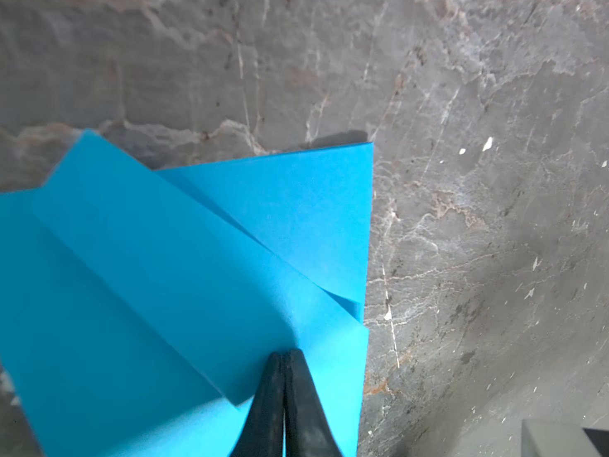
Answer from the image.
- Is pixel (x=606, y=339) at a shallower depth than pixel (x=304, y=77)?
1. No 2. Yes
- 1.
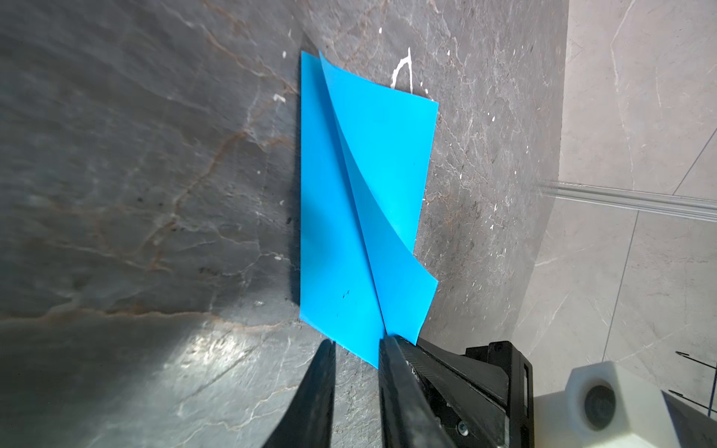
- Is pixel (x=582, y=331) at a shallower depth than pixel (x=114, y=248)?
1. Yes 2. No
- 2.
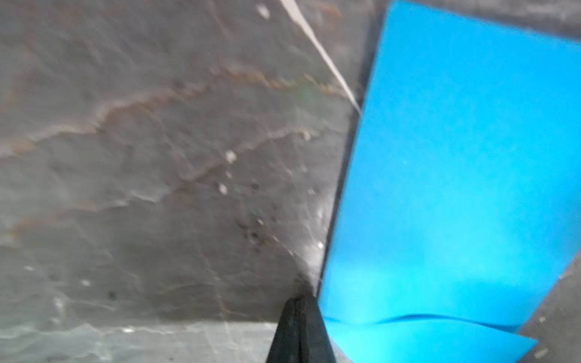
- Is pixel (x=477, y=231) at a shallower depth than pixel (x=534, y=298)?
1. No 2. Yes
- 2.
